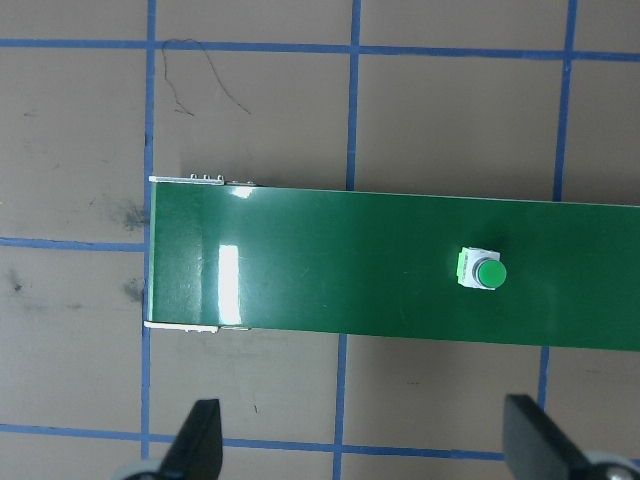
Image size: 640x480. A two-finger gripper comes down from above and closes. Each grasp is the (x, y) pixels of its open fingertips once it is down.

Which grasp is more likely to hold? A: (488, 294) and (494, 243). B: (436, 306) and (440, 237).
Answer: A

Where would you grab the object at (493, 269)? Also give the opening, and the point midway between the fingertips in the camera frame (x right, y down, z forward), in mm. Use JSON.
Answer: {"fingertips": [[474, 302], [482, 233]], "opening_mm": 68, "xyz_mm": [149, 30, 450]}

